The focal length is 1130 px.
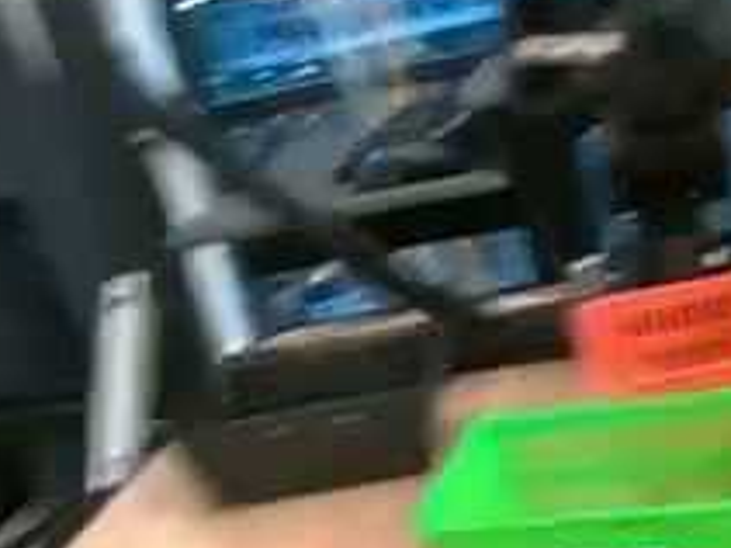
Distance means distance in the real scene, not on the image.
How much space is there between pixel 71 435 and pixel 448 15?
113.83 inches

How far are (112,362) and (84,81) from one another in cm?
17.7

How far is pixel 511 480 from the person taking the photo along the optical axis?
1.681ft

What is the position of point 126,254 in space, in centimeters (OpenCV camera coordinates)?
(-15.4, -1.0, 77.7)

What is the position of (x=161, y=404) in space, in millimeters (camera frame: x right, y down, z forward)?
(-136, 90, 789)

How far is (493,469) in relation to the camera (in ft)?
1.66

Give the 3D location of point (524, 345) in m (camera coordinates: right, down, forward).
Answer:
(0.107, 0.048, 0.742)

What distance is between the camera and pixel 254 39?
3.69 metres

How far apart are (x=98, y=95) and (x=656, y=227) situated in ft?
1.19

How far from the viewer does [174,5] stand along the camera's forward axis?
371.3 cm

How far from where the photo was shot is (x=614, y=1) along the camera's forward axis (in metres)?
0.57

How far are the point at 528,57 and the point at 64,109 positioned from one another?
0.33 metres

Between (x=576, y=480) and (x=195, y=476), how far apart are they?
8.71 inches

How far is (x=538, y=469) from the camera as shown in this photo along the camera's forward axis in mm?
508

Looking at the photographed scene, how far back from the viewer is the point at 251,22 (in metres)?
3.68

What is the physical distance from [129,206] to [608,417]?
392 mm

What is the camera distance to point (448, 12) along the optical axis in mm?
3537

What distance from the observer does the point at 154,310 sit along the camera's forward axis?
778 mm

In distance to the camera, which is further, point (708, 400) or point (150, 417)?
point (150, 417)
